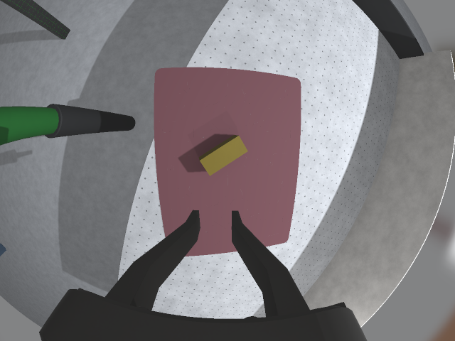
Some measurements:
fingertips to the surface at x=140, y=244: 9.3 inches to the left / 9.8 inches down / 9.4 inches forward.
the surface at x=266, y=234 left or right of hand: Right.
end effector tip to the block distance: 10.1 inches.
required lateral move for the surface at x=284, y=131: Right.
the surface at x=284, y=131 along-axis offset from the jaw tips: 13.3 inches.
